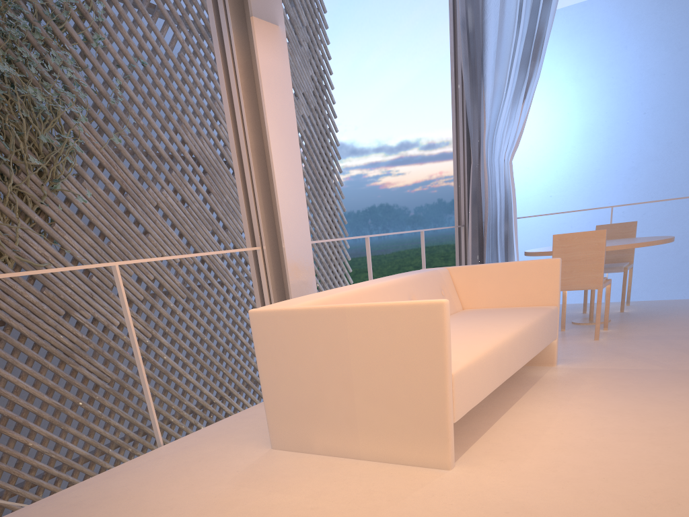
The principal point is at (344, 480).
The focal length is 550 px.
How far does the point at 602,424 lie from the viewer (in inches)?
52.6

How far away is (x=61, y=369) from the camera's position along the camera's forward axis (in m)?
2.88

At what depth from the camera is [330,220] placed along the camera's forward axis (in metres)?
5.19

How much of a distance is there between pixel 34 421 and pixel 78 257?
0.88 meters

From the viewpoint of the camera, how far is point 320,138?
4.93 m

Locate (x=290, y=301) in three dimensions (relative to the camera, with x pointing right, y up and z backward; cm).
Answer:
(-13, 44, -135)

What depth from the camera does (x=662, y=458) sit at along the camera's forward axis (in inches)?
44.2

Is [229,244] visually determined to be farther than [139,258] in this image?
Yes

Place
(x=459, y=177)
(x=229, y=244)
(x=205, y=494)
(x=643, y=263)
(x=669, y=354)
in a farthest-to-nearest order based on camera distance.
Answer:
(x=643, y=263) > (x=229, y=244) > (x=459, y=177) > (x=669, y=354) > (x=205, y=494)

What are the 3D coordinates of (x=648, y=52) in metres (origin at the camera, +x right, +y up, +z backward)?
(3.93, 5.53, -7.15)

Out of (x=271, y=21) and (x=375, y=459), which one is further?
(x=271, y=21)

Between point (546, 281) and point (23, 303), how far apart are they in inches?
91.8

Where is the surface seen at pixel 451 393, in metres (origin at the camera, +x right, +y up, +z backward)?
(0.22, 0.18, -1.13)

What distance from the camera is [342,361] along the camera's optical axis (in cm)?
122

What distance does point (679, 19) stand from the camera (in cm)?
688

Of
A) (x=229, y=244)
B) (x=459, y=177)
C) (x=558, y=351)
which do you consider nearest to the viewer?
(x=558, y=351)

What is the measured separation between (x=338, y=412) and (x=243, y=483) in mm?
271

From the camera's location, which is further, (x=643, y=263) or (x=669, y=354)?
(x=643, y=263)

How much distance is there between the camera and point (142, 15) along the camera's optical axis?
3.17m

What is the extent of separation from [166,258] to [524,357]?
1.02m

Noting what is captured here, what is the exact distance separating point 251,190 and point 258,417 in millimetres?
715

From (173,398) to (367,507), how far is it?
114 inches

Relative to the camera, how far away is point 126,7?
3.02 metres
